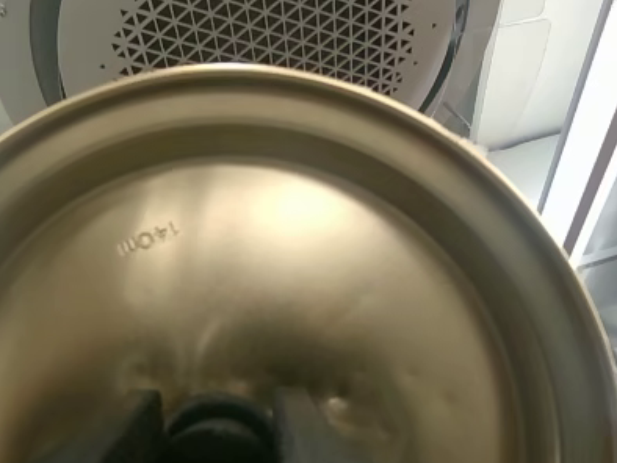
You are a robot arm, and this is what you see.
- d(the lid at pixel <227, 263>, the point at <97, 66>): 39.8 inches
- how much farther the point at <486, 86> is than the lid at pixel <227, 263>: 46.7 inches
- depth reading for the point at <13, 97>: 41.2 inches
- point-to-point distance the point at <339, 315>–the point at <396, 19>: 43.6 inches
